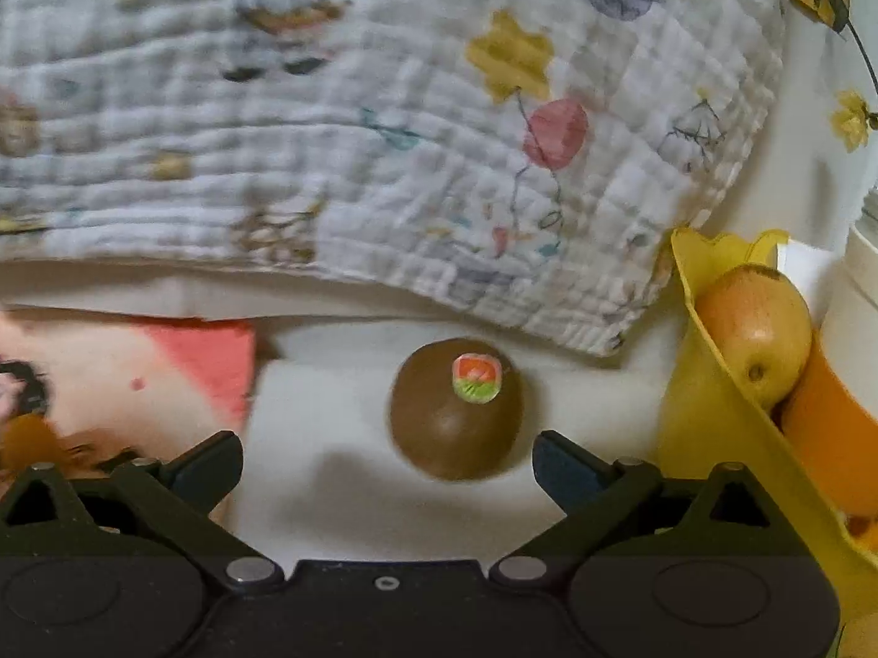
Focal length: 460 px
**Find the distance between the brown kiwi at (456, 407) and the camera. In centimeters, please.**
17.0 centimeters

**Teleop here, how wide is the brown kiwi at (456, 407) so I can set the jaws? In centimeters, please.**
5.5 centimeters

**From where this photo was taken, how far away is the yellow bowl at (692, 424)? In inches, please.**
5.7 inches

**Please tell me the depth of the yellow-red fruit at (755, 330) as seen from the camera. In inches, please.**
5.1 inches

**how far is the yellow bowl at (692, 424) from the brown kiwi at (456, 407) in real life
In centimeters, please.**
9.3 centimeters

